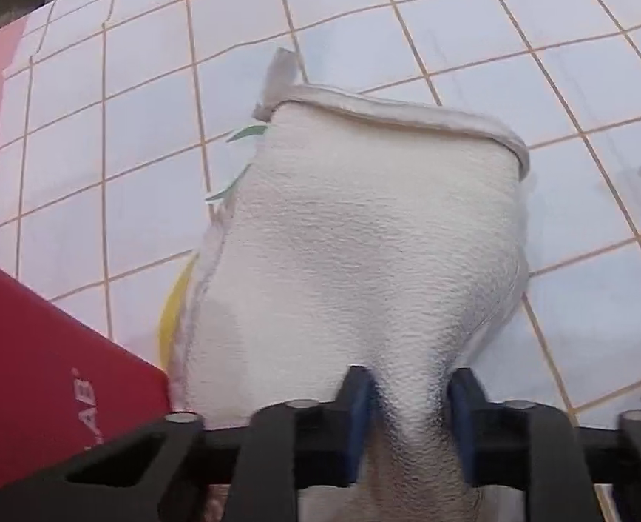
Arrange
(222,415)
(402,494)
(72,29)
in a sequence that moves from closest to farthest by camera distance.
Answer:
(402,494), (222,415), (72,29)

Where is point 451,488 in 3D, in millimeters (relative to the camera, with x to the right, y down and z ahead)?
(30, 56, 124)

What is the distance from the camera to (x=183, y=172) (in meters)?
0.22

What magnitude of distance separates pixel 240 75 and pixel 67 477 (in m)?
0.19

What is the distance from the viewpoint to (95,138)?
23.6 centimetres

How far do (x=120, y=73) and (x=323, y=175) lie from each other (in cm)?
15.2

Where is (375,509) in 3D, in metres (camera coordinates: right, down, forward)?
(0.012, 0.065, 0.133)

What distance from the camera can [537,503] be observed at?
65mm

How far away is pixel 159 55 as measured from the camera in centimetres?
24.9

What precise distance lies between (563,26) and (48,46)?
275mm

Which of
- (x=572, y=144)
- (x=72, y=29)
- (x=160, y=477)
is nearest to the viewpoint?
(x=160, y=477)

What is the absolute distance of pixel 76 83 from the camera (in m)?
0.25

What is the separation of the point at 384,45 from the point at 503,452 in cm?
18.4

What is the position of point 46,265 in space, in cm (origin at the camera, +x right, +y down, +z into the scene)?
(-11.9, 0.2, 21.6)

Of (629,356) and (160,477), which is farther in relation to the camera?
(629,356)

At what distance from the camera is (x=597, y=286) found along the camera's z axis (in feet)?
0.54

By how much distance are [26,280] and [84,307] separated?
38 mm

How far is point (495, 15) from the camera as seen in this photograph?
0.728 feet

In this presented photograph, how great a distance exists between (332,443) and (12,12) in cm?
42.3

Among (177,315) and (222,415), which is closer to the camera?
(222,415)

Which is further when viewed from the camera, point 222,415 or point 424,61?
point 424,61

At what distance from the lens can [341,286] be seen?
0.483ft

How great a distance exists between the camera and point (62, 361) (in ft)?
0.36
